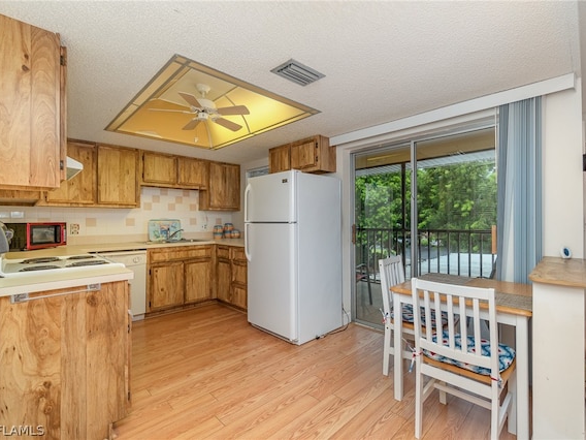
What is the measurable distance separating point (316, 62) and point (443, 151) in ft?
5.46

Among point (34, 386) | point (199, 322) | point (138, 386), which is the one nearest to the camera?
point (34, 386)

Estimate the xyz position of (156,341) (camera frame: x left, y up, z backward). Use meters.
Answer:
(1.39, -1.24, -3.00)

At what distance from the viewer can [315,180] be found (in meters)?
3.09

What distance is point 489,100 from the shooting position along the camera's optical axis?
2187 millimetres

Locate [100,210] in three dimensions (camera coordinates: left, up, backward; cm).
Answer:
(252, 13, -390)

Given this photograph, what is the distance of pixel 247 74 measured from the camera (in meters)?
1.92

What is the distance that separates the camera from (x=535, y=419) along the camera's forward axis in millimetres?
1432

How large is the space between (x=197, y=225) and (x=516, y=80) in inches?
169

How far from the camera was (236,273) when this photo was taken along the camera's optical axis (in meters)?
3.89

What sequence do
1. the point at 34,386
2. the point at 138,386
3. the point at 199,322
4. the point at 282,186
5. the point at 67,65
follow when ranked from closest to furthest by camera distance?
the point at 34,386 → the point at 67,65 → the point at 138,386 → the point at 282,186 → the point at 199,322

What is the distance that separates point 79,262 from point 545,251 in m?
3.29

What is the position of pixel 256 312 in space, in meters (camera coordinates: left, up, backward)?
(0.41, -1.04, -3.29)

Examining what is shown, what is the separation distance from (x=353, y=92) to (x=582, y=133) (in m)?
1.59

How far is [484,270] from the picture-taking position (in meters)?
2.54

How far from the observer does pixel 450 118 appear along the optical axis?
8.00ft

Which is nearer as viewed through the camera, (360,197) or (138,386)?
(138,386)

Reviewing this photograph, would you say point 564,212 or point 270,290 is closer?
point 564,212

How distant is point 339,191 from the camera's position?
11.1 feet

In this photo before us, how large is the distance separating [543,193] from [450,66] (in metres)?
1.14

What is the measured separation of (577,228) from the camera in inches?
75.0

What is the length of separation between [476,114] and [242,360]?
9.44ft

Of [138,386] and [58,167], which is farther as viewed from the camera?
[138,386]
